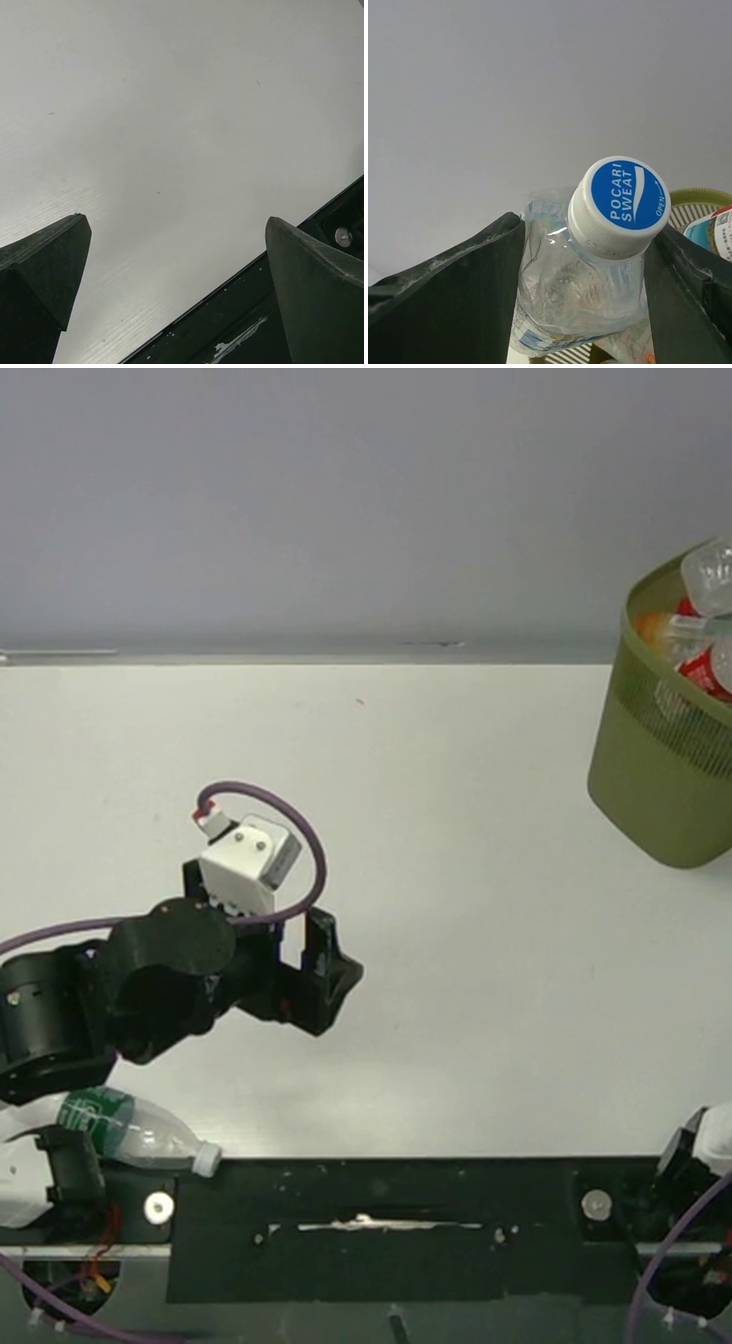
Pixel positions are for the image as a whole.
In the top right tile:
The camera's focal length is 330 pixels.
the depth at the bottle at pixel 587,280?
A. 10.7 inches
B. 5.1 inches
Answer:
B
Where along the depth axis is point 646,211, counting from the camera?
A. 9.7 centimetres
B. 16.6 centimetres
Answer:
A
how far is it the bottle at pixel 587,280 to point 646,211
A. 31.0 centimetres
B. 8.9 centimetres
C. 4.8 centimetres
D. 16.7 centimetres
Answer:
C
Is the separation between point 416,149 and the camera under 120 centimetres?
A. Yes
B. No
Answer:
A
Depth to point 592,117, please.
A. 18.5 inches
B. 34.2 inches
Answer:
A
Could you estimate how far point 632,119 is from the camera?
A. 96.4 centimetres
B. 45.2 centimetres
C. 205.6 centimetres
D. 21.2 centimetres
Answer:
B
